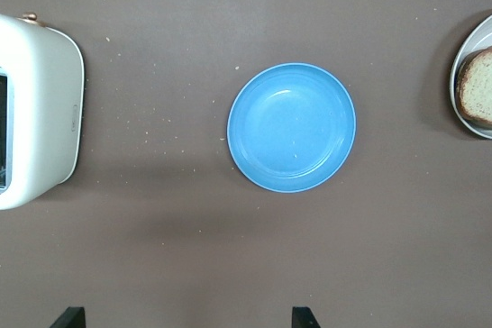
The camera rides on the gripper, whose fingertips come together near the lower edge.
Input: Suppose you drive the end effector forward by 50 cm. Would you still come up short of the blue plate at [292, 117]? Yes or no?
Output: no
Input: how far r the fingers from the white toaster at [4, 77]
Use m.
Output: around 0.386 m
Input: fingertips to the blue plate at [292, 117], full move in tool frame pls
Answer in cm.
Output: 13.6 cm to the right, 13.0 cm up and 39.6 cm forward
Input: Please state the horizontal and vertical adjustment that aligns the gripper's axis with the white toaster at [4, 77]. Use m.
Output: 0.235 m to the left and 0.164 m up
